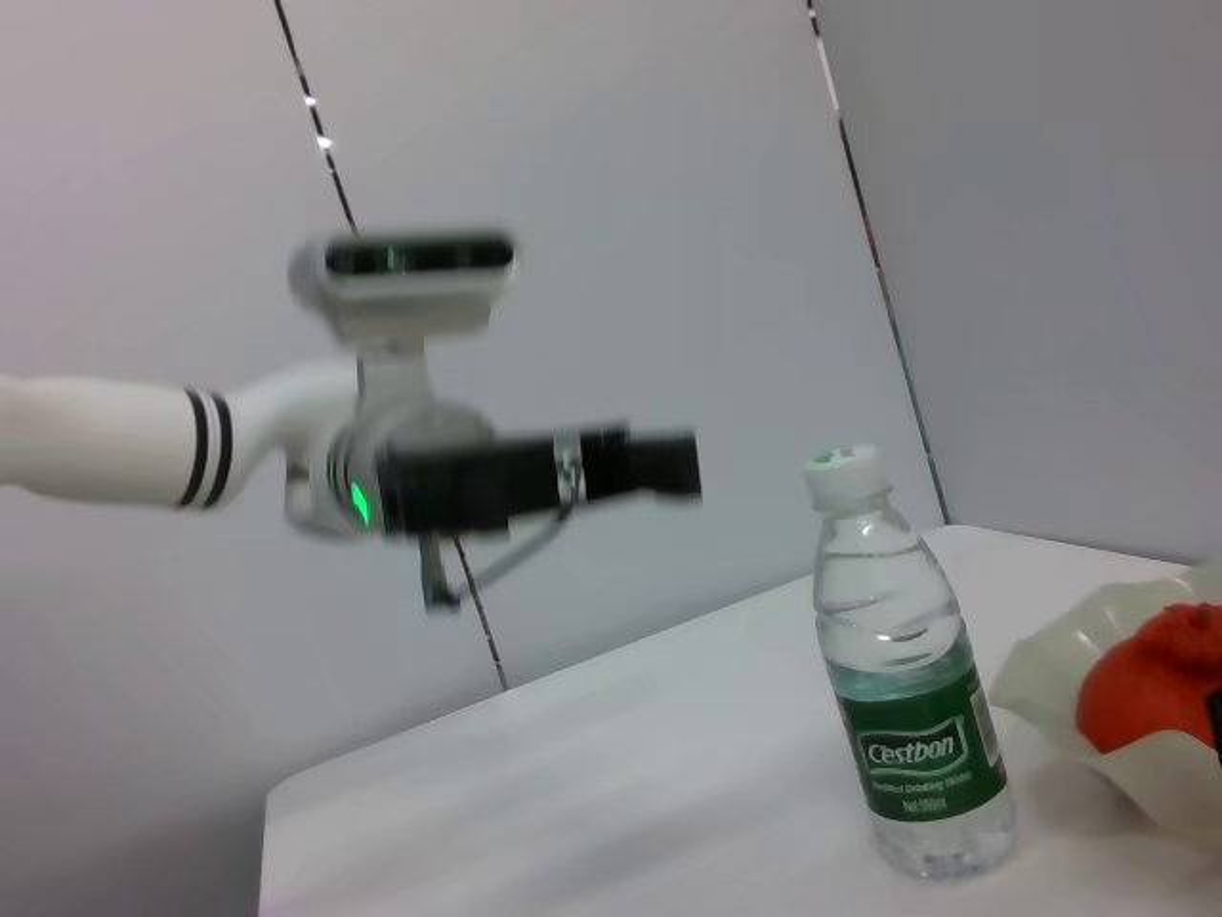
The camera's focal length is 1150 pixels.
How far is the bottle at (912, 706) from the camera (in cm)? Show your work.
Real size ≈ 17.9 cm
Endpoints: (838, 448), (962, 876)
Size in pixels = √((962 − 838)² + (876 − 448)²) = 446 px
Distance = focal length × real size ÷ size in pixels = 1150 × 17.9 ÷ 446 = 46.2 cm
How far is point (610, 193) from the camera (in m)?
0.892
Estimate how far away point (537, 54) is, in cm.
86.9
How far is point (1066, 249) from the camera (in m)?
0.741
